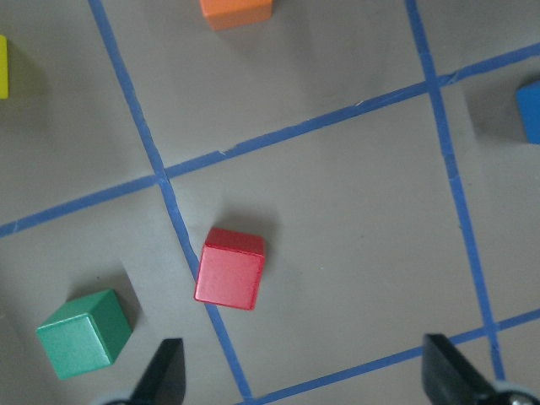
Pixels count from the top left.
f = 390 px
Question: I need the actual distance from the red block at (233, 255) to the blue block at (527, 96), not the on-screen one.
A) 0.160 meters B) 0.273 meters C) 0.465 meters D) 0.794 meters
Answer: B)

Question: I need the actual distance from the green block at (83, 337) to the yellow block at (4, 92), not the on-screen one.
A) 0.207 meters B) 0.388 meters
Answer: A)

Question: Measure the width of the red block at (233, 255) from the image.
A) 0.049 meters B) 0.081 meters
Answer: A)

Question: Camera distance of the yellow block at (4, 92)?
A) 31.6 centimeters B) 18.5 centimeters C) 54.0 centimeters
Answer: A)

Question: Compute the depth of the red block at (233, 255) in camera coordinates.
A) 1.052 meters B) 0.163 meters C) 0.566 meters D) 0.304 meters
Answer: D)

